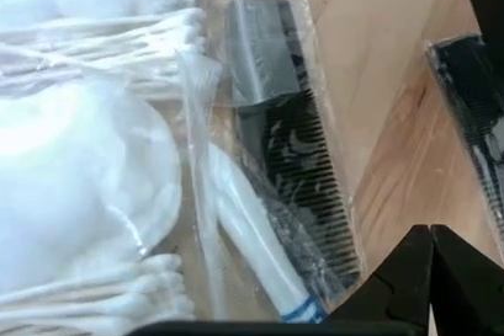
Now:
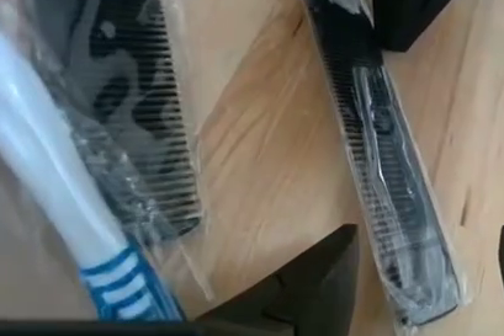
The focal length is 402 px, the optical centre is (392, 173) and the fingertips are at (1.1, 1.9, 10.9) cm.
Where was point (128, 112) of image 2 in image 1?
[301, 193]
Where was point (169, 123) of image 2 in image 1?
[330, 197]
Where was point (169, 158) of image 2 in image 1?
[332, 224]
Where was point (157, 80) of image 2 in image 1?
[318, 164]
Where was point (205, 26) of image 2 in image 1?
[348, 114]
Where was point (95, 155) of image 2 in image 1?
[282, 228]
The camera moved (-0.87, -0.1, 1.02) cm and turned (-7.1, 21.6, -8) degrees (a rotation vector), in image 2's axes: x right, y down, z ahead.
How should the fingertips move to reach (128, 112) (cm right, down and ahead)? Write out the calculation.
In image 1: (301, 193)
Lens distortion: small, but the point shifts too little to triangulate reliably
Estimated depth ~ 10.1 cm
Right of the camera = (x - centre x) * depth / focal length = (128 - 392) * 10.1 / 402 = -6.6 cm
Down from the camera = (y - centre y) * depth / focal length = (112 - 173) * 10.1 / 402 = -1.5 cm
From the fingertips = (right, down, depth) - fingertips = (-6.6, -1.5, 10.1) - (1.1, 1.9, 10.9) = (-7.7, -3.4, -0.8) cm
Between the fingers? no
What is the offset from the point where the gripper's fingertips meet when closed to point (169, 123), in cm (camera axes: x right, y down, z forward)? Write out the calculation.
In image 1: (330, 197)
Lens distortion: small, but the point shifts too little to triangulate reliably
Estimated depth ~ 10.7 cm
Right of the camera = (x - centre x) * depth / focal length = (169 - 392) * 10.7 / 402 = -5.9 cm
Down from the camera = (y - centre y) * depth / focal length = (123 - 173) * 10.7 / 402 = -1.3 cm
From the fingertips = (right, down, depth) - fingertips = (-5.9, -1.3, 10.7) - (1.1, 1.9, 10.9) = (-7.0, -3.2, -0.2) cm
Between the fingers? no
